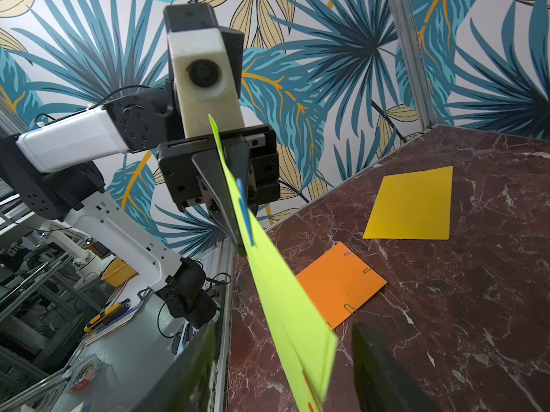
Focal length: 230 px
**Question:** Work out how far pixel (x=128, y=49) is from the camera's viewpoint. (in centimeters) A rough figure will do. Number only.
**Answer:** 58

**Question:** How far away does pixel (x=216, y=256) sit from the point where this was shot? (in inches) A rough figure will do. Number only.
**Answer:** 30

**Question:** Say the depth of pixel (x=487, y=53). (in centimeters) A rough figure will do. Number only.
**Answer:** 47

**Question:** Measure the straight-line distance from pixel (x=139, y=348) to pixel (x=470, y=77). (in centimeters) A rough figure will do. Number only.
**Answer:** 102

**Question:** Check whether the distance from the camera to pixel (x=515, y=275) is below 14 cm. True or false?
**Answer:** false

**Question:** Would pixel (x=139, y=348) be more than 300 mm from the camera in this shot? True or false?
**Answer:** true

